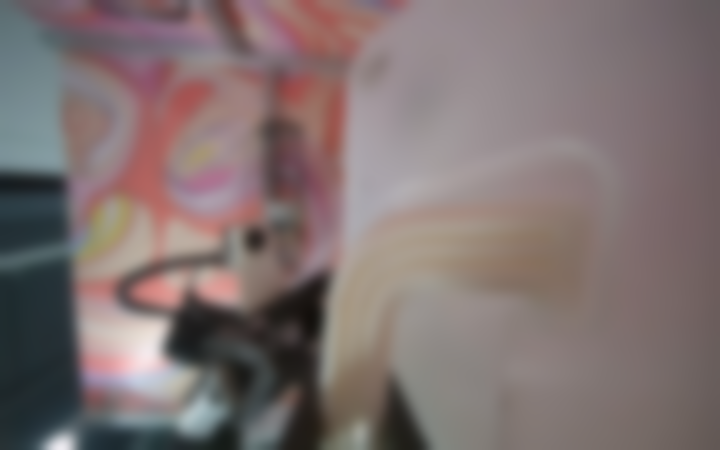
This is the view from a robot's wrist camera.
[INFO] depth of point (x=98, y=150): 0.718m
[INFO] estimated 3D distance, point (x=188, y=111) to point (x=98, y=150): 0.270m
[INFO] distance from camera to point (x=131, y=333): 0.773m
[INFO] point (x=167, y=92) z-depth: 0.718m
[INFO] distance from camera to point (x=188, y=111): 0.727m
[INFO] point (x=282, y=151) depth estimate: 0.727m
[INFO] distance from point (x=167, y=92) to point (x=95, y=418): 0.958m
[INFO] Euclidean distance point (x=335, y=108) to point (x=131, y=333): 0.897m
